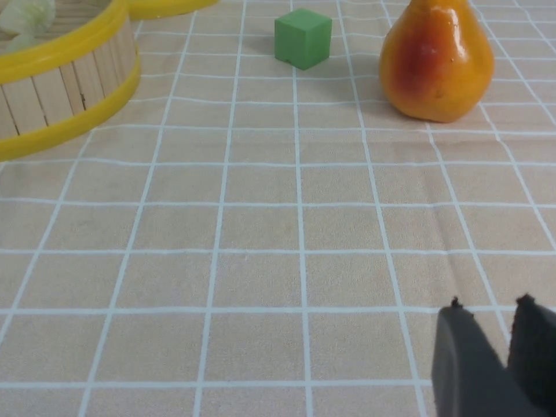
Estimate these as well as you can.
Input: If you measured straight from pixel [438, 88] to pixel [285, 76] with a ruler, what would you get? [millimetres] A rough figure will do.
Output: 137 mm.
Input: Let me check the distance from pixel [345, 26] to the point seen at [19, 98]. [millimetres] A rough figure will do.
Output: 315 mm.
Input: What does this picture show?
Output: A tan surface with a pale grid pattern holds a green block, a shiny orange-yellow object and a round container with yellow rims, with dark gripper tips at the lower right.
Input: Estimate the depth separation of pixel [438, 88] relative to pixel [430, 314]. [millimetres] A rough figure will do.
Output: 101 mm.
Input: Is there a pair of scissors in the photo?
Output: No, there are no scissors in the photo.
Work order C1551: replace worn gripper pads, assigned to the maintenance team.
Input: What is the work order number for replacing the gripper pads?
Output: The work order number is C1551.
Input: If you measured straight from pixel [430, 314] to pixel [314, 312] with a ruler, what would you get? [millimetres] A rough figure will do.
Output: 59 mm.
